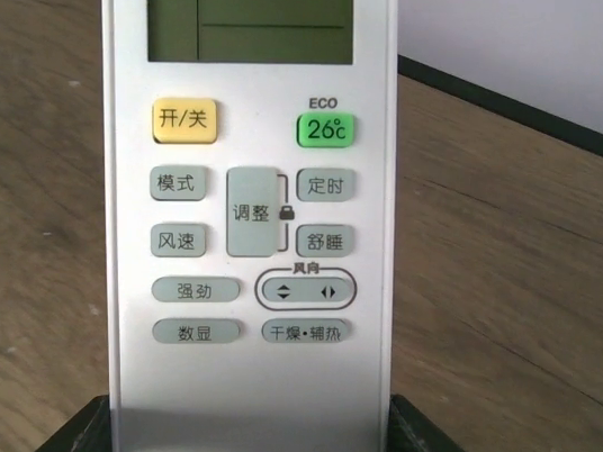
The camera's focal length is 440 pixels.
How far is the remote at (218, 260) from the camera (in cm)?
8.2
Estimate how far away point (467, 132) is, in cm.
33.8
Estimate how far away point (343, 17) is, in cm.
7.9
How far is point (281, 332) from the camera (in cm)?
8.2
